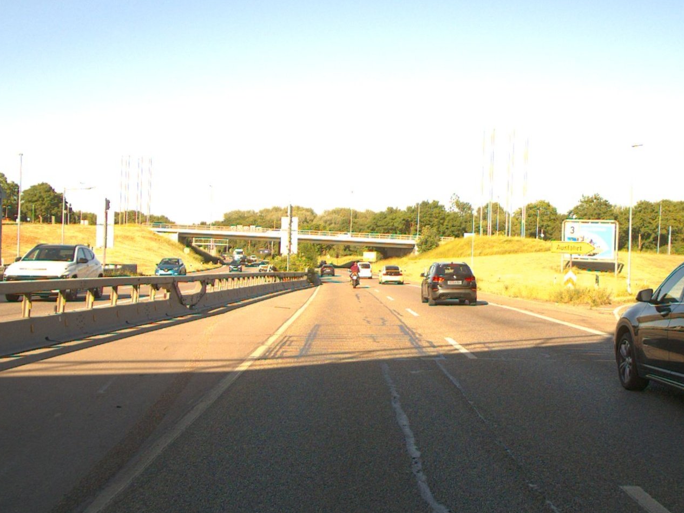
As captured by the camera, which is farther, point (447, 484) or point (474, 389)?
point (474, 389)

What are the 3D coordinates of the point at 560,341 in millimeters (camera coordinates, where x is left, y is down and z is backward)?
(-4341, 1613, -17168)

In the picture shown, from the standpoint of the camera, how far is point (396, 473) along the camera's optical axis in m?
6.38

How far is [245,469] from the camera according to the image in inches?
256

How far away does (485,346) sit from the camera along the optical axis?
628 inches

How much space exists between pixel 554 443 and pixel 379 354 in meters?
7.20

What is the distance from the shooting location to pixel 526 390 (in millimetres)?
10307

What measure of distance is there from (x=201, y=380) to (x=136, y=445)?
12.6 feet

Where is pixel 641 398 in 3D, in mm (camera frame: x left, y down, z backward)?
(-3438, 1556, -9893)

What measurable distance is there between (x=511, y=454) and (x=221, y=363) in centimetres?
673

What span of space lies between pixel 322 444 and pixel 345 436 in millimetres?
354

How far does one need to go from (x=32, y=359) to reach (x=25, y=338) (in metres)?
1.14

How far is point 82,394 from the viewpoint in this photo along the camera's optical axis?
31.1 feet

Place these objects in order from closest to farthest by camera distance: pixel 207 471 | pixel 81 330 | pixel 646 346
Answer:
pixel 207 471, pixel 646 346, pixel 81 330

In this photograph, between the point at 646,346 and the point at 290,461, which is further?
the point at 646,346

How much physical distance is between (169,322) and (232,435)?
12.1 m

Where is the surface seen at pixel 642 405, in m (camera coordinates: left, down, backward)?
(-3.23, 1.53, -9.27)

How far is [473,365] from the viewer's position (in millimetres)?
12984

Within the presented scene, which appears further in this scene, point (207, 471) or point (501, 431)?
point (501, 431)

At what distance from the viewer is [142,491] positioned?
5.87 metres

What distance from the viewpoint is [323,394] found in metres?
10.1

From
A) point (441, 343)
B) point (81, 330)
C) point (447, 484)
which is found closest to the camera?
point (447, 484)

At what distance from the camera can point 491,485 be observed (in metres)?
6.01
